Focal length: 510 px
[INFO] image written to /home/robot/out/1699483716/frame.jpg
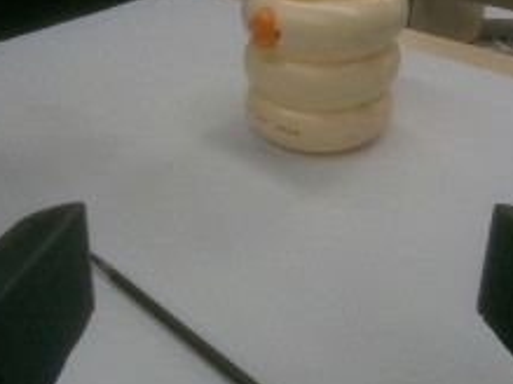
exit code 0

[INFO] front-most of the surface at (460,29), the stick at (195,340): The stick at (195,340).
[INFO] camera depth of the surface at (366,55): 12 inches.
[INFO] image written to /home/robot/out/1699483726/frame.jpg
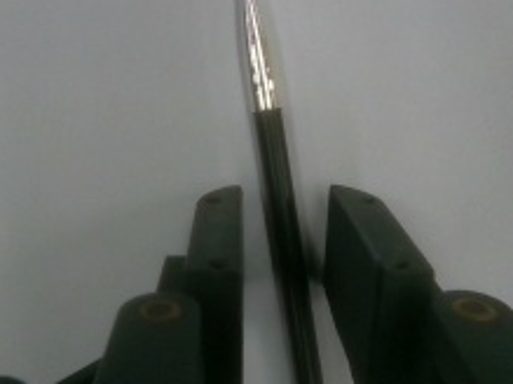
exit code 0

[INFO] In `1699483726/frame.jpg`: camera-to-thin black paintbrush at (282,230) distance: 4 inches.
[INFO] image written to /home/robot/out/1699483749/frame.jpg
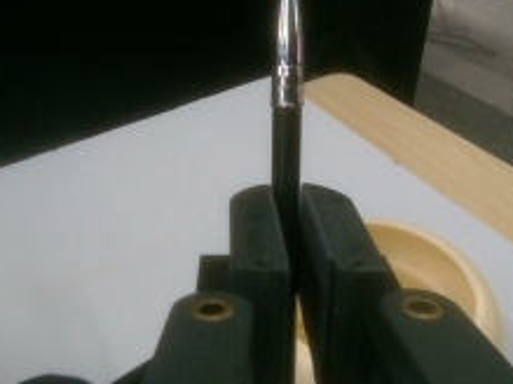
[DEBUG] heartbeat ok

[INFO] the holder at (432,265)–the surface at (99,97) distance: 29 inches.
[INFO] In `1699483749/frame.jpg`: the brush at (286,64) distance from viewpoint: 4 inches.
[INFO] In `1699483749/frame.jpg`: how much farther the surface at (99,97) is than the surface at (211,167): 16 inches.
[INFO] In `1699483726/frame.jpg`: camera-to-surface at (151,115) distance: 4 inches.
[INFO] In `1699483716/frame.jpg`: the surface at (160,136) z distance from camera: 15 inches.
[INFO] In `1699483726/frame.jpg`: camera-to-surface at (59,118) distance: 4 inches.
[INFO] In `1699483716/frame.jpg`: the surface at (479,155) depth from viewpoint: 14 inches.
